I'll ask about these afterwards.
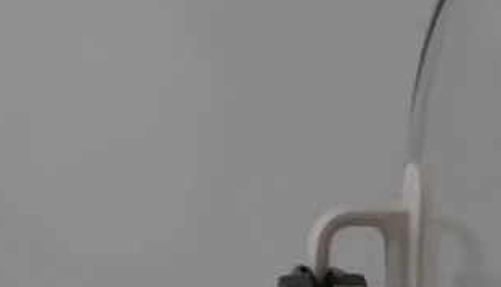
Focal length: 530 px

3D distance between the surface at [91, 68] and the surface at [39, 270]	8.9 inches
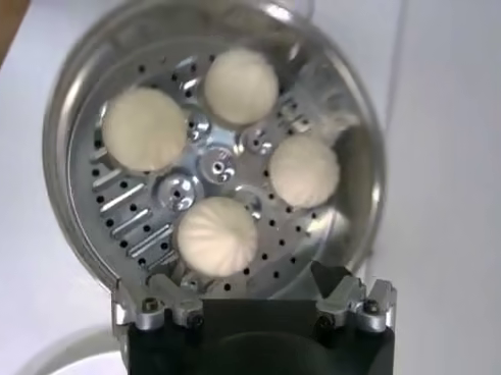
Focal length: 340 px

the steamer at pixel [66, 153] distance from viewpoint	10.5 inches
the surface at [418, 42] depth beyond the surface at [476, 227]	4.7 inches
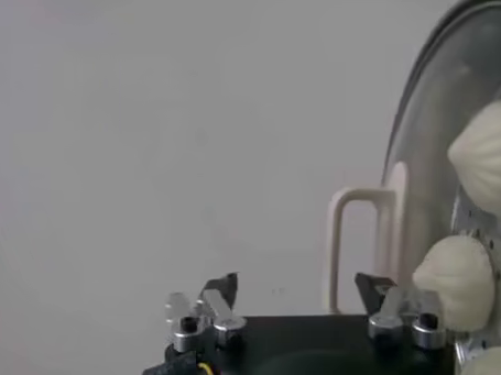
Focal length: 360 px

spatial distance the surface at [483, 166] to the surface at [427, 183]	5.1 inches
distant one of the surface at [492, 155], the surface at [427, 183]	the surface at [427, 183]
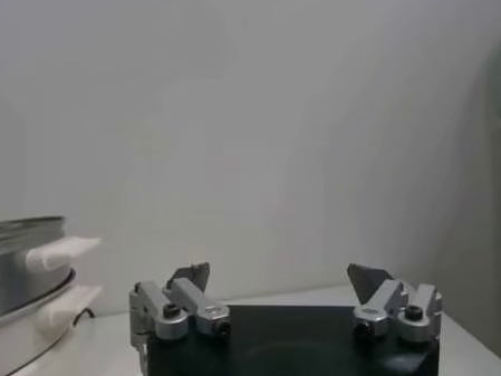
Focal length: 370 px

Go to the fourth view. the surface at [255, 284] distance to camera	27.7 inches
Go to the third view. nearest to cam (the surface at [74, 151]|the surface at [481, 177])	the surface at [481, 177]
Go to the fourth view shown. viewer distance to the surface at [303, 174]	26.9 inches
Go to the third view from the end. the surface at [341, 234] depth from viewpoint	13.8 inches
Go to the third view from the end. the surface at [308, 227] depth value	14.4 inches
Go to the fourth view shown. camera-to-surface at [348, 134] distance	26.5 inches
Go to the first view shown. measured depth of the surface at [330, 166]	21.0 inches
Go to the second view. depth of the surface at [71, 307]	15.7 inches
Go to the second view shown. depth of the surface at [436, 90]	21.2 inches
